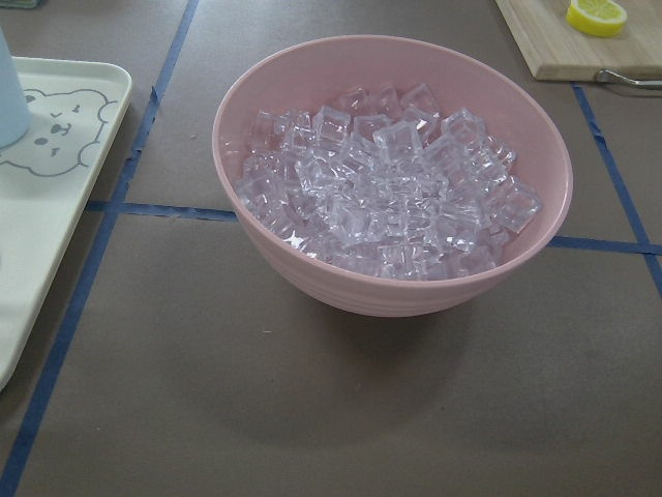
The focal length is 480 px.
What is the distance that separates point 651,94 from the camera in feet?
1.595

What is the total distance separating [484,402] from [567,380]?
0.189ft

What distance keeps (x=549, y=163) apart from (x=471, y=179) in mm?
46

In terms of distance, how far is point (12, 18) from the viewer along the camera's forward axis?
0.475 m

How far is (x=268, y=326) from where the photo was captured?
0.303 m

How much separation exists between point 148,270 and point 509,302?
0.245 meters

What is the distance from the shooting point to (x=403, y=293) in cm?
22.2

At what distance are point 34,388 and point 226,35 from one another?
37.2 centimetres

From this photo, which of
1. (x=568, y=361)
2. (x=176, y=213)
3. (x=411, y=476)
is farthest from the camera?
(x=176, y=213)

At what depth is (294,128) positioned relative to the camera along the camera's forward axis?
1.040ft

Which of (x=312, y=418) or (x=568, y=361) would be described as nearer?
(x=312, y=418)

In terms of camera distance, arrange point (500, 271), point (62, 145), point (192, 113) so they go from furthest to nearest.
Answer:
point (192, 113) → point (62, 145) → point (500, 271)

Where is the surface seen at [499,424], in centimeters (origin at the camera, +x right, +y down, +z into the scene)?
(9.8, 10.1, 27.9)

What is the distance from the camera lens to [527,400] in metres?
0.289

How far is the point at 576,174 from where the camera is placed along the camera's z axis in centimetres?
40.8

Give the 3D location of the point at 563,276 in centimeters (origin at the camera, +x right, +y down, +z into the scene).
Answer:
(16.6, 1.9, 34.4)

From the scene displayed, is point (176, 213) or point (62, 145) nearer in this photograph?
point (176, 213)

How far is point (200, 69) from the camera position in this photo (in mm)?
450

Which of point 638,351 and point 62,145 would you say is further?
point 62,145

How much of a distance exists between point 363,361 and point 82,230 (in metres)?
0.214

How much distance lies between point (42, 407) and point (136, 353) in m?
0.054

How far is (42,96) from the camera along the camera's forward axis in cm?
40.8

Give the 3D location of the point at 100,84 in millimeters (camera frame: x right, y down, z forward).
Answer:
(-203, -147, 423)
